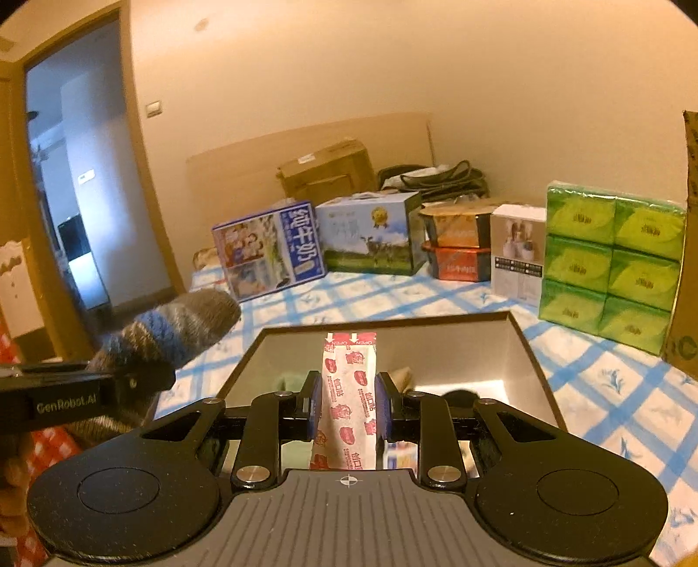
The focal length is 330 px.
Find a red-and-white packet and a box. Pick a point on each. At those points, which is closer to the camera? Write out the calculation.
Red-and-white packet: at (345, 439), depth ≈ 14.1 cm
Box: at (270, 251), depth ≈ 86.0 cm
Compare the depths: 14.1 < 86.0
Closer to the camera: red-and-white packet
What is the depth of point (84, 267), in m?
2.28
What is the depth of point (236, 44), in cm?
123.5
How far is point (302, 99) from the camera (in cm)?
145.2
